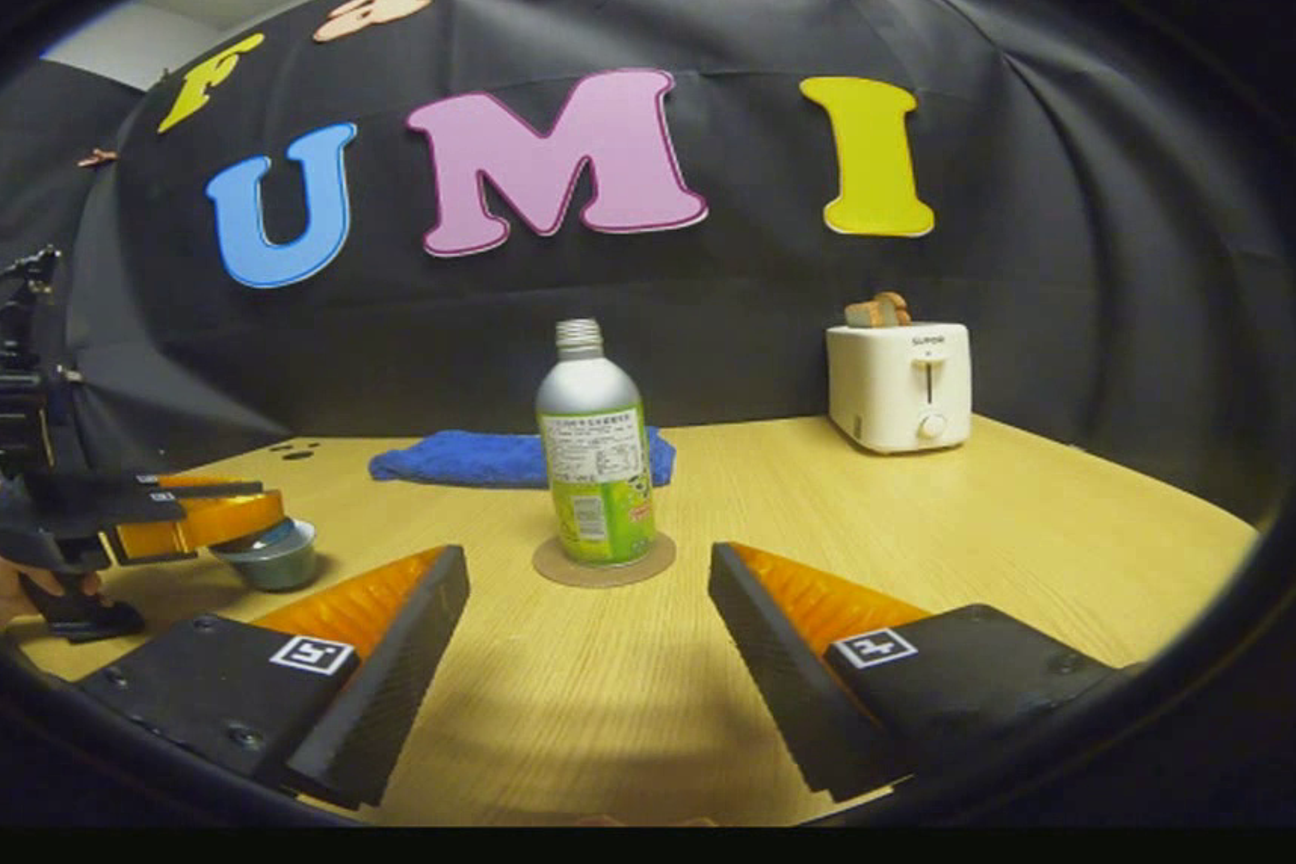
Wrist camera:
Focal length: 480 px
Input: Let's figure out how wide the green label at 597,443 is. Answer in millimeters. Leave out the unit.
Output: 57
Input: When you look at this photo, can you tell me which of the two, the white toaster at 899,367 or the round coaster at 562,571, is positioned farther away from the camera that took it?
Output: white toaster
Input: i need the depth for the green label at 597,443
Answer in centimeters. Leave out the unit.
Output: 25.8
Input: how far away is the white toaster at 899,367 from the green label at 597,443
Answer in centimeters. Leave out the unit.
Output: 32.9
